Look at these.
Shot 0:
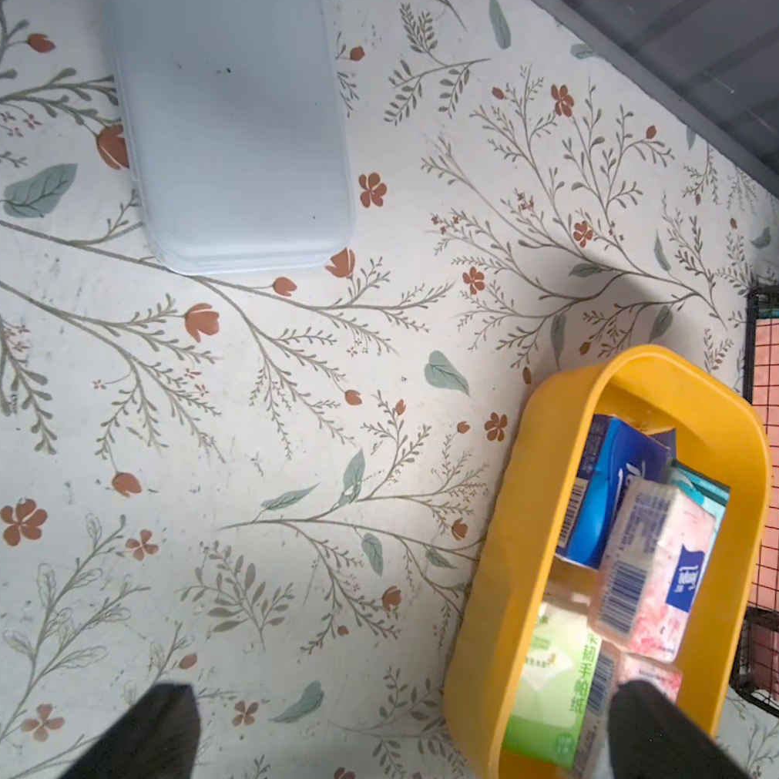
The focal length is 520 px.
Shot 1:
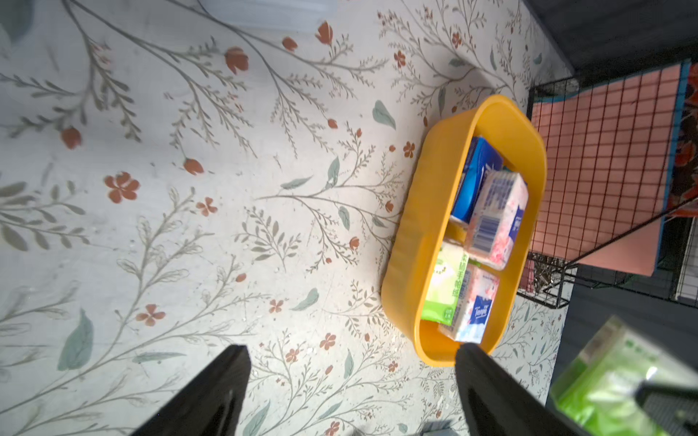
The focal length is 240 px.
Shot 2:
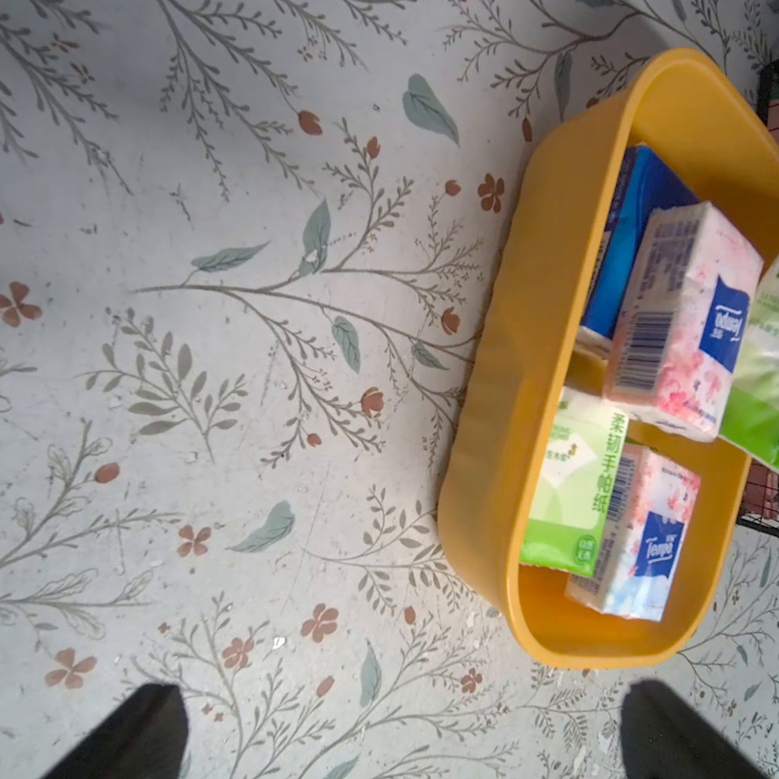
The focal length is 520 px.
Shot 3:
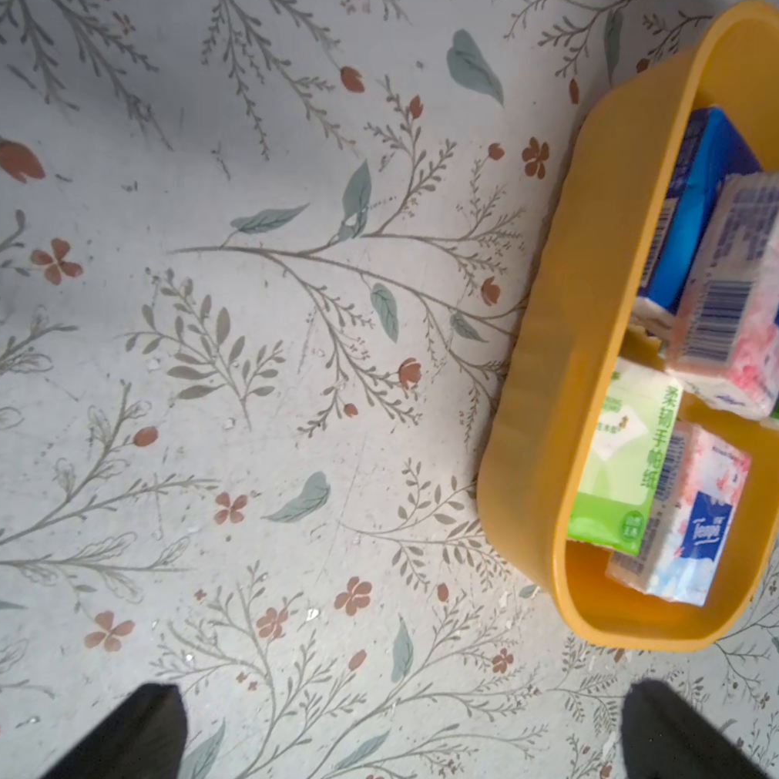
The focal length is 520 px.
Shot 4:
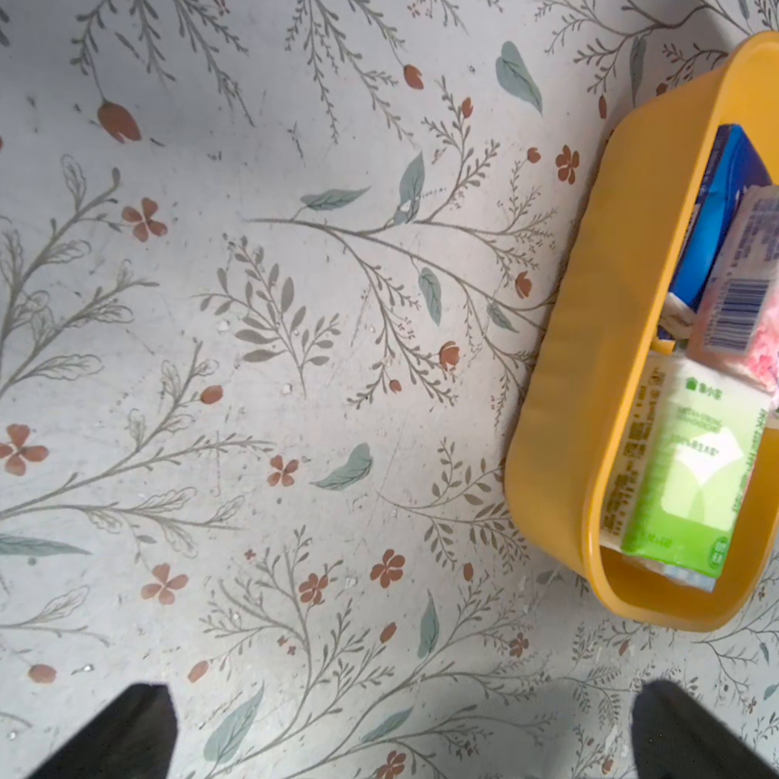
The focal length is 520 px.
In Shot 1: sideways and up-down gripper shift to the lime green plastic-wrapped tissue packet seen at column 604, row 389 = 6.8 inches to the right, 3.2 inches down
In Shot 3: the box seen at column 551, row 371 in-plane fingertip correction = 2.4 inches to the right, 0.4 inches up
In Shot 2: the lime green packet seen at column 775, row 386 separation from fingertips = 8.1 inches
